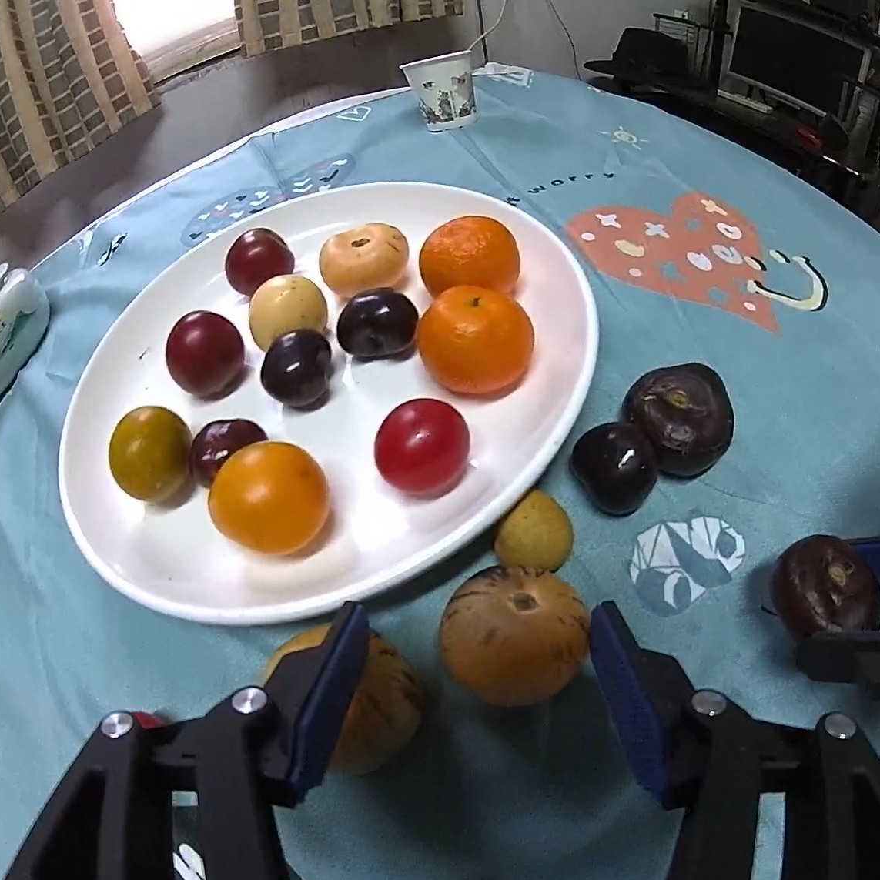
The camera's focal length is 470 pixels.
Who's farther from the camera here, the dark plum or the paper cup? The paper cup
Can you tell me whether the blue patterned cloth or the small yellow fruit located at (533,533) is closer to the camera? The small yellow fruit
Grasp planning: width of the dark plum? Around 1.1 inches
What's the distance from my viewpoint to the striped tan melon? Around 4.4 inches
